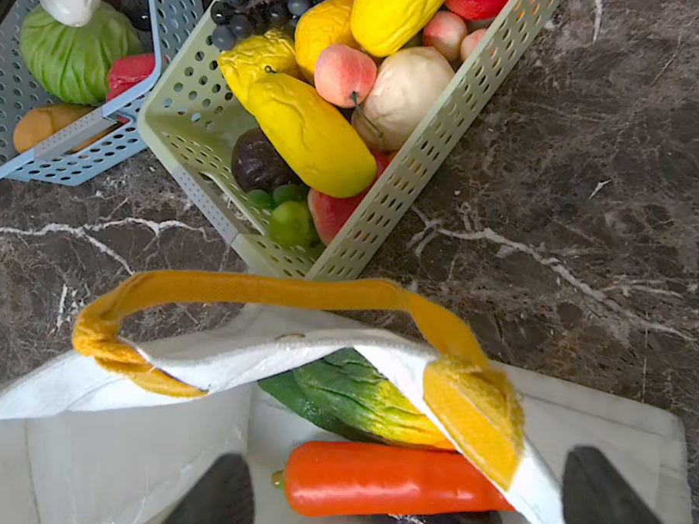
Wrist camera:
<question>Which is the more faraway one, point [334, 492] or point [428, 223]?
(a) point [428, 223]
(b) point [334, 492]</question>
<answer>a</answer>
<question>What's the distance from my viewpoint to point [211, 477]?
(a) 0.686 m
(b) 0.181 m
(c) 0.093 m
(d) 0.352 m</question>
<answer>c</answer>
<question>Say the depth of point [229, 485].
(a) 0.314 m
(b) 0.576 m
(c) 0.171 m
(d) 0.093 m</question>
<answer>d</answer>
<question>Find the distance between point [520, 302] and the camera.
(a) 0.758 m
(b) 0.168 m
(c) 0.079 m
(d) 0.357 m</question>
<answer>d</answer>
